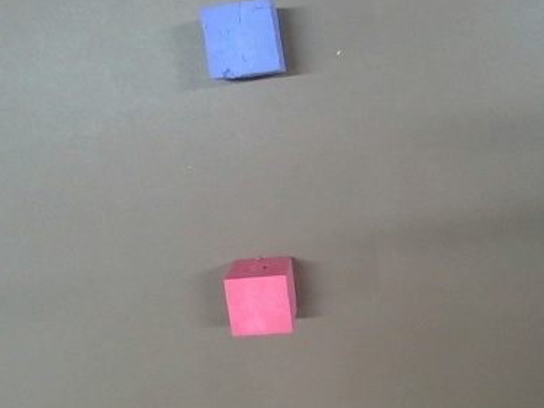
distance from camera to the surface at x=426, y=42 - 53 centimeters
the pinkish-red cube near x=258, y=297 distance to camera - 54 centimeters
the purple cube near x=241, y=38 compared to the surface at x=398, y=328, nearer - The purple cube near x=241, y=38
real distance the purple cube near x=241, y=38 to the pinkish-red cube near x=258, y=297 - 23 centimeters
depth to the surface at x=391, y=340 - 59 centimeters
